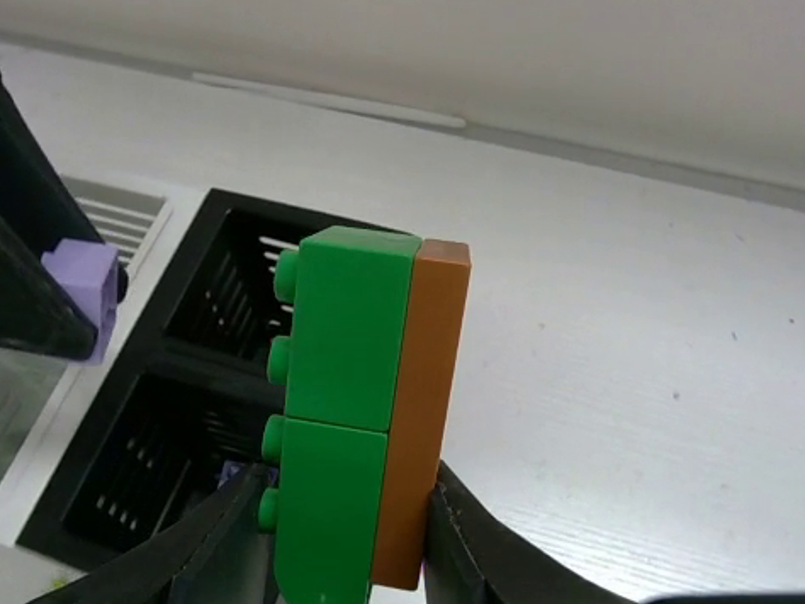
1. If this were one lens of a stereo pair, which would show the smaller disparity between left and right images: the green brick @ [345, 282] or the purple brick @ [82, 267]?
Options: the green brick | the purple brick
the purple brick
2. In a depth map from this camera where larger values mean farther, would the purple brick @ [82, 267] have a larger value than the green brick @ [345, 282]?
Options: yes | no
yes
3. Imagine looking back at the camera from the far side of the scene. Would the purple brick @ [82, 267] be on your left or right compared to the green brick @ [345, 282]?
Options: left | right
right
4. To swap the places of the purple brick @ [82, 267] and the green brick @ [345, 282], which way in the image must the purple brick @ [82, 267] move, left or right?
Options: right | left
right
